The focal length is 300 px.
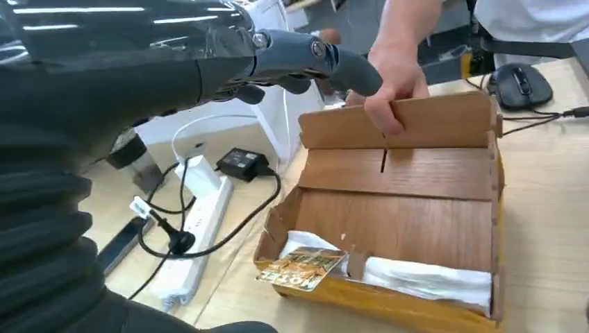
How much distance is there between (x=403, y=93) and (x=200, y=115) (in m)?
0.613

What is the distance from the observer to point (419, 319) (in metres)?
0.224

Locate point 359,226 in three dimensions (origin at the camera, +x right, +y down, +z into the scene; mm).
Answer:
(59, 58, 295)

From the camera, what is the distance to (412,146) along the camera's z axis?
30.0 centimetres

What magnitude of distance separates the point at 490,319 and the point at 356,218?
0.138 m

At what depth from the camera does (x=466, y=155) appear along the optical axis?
0.272 meters

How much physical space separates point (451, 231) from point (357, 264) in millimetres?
85

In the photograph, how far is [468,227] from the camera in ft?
0.808

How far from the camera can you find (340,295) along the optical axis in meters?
0.255

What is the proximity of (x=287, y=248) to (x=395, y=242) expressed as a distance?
109mm

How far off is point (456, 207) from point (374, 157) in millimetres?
95

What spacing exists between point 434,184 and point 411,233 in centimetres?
5.1

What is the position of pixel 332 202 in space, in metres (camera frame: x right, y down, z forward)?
(0.035, 0.038, 0.322)

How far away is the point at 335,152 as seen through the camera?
348 millimetres

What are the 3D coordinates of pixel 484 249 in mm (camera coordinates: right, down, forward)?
(147, 65, 234)

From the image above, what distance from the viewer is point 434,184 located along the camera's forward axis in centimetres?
27.5

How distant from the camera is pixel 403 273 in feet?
0.790

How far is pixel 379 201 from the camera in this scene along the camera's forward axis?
0.296 meters
